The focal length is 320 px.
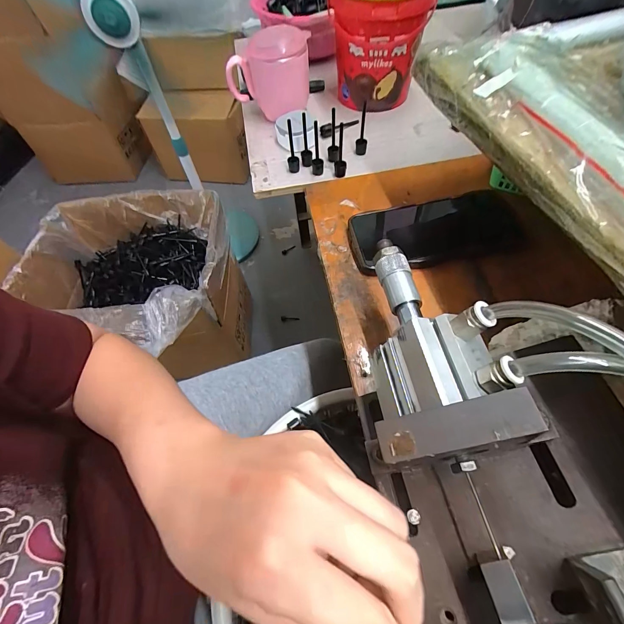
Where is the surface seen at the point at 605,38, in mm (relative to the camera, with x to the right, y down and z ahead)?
(223, -208, 245)

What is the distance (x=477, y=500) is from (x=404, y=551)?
96 mm

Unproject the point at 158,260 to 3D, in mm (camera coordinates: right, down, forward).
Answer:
(-394, -133, 828)

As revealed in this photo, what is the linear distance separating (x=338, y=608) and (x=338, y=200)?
1.178ft

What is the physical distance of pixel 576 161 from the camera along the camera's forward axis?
0.17 metres

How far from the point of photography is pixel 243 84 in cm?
51.2

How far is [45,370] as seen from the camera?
0.23 meters

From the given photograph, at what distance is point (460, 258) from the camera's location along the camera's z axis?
0.32m

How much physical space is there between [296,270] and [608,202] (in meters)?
1.12

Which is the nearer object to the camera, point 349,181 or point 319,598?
point 319,598

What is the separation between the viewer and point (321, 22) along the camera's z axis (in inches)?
19.63

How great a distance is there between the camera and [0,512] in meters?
0.17

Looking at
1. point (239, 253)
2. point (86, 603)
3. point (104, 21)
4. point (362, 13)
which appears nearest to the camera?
point (86, 603)

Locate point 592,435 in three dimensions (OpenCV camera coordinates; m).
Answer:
(0.159, 0.070, 0.182)

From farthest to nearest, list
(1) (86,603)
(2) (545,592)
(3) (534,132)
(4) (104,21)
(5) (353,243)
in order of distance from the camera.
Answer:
(4) (104,21)
(5) (353,243)
(1) (86,603)
(3) (534,132)
(2) (545,592)

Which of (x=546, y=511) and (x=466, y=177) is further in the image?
(x=466, y=177)

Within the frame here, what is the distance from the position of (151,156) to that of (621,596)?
76.33 inches

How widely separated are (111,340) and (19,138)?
1.95 meters

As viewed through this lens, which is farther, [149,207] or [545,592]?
[149,207]

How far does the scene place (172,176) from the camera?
162.4 centimetres

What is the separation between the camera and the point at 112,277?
2.738 feet

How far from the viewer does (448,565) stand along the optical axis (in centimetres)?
17.8

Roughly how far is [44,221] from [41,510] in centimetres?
87.8
